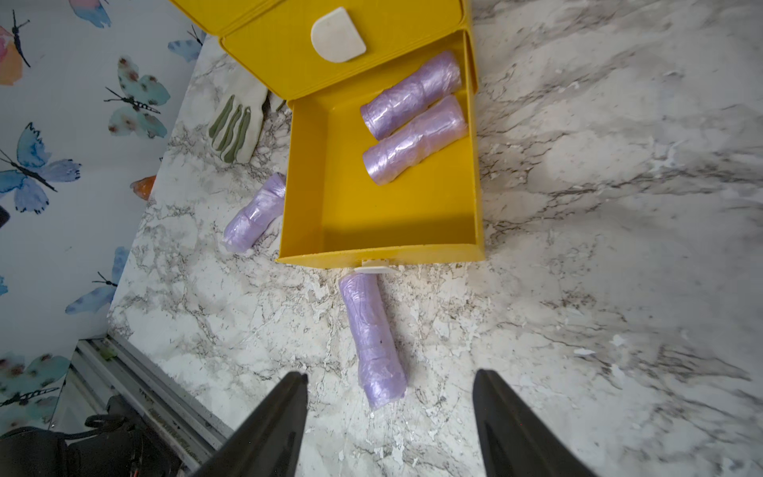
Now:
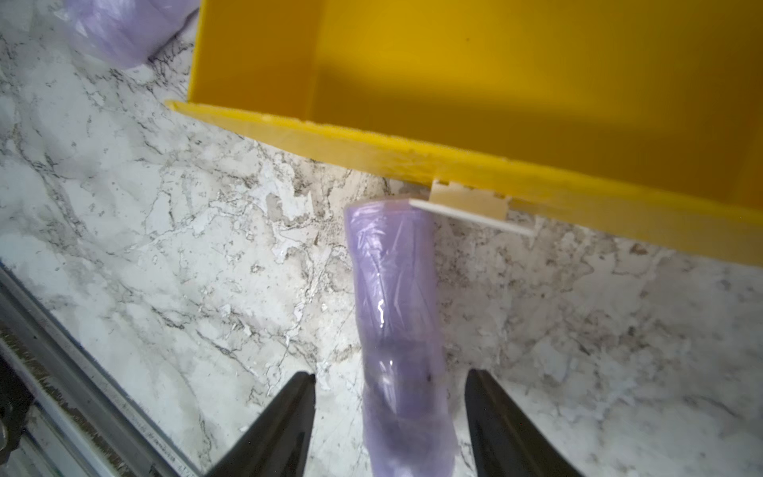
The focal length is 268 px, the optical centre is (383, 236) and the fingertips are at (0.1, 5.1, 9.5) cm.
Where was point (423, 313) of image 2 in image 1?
[372, 314]
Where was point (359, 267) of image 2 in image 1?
[346, 304]
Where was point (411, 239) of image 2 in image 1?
[363, 285]
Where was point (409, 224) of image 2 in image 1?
[361, 279]
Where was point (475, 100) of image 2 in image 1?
[381, 225]
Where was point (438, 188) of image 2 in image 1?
[364, 262]
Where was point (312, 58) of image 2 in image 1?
[320, 226]
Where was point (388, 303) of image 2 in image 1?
[358, 314]
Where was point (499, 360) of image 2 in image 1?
[421, 336]
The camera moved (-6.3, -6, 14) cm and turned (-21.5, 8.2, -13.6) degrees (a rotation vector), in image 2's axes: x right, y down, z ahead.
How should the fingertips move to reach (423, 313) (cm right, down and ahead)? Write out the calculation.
In image 1: (372, 314)
Lens distortion: small
Corrected for the turn = (372, 314) rotated by (21.5, -8.2, 13.6) degrees = (328, 203)
Shift in y = 203 - 313 = -110 px
Pixels from centre = 203 - 236 = -33 px
Depth = (focal length * move down - pixels from centre * move ahead) / shift = (268 * (-6) - (-33) * 14) / (-110) = (-1608 - (-462)) / (-110) = -1146 / (-110) = 10.4 cm
Right of the camera ~ 1.6 cm
Down from the camera ~ 2.8 cm
Offset = (right, down, depth) - fingertips = (1.6, 2.8, 10.4) - (0.1, 5.1, 9.5) = (1.5, -2.3, 0.9) cm
Would the fingertips close on that exact spot? no
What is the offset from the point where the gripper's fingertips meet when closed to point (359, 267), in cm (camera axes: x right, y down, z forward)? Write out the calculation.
In image 1: (346, 304)
Lens distortion: small, but non-square pixels can throw off triangulation
Depth ~ 10.7 cm
Right of the camera = (x - centre x) * depth / focal length = (359 - 383) * 10.7 / 268 = -1.0 cm
Down from the camera = (y - centre y) * depth / focal length = (267 - 236) * 10.7 / 268 = 1.2 cm
Offset = (right, down, depth) - fingertips = (-1.0, 1.2, 10.7) - (0.1, 5.1, 9.5) = (-1.1, -3.9, 1.2) cm
Would the fingertips close on that exact spot? no
